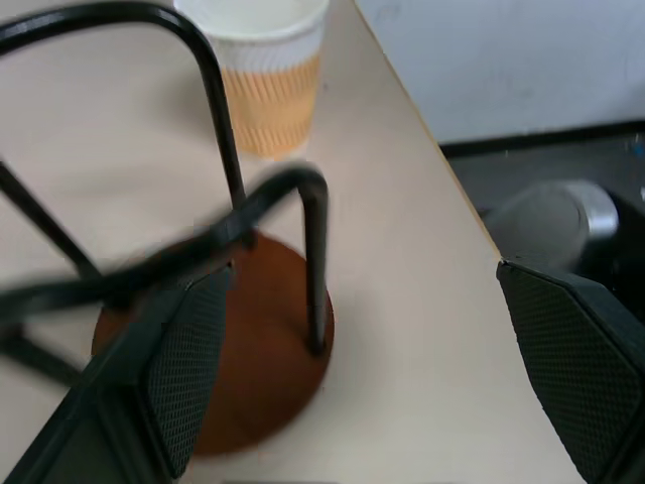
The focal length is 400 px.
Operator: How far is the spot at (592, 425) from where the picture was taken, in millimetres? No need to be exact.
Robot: Roughly 67 mm.
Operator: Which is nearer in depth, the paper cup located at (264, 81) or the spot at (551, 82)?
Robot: It's the paper cup located at (264, 81).
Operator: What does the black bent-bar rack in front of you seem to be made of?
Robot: Metal rod or wire
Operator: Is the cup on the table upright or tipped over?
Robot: The cup is standing upright.
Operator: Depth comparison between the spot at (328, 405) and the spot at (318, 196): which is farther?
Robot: Probably the spot at (328, 405).
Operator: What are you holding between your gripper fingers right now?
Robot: Nothing, the fingers are apart
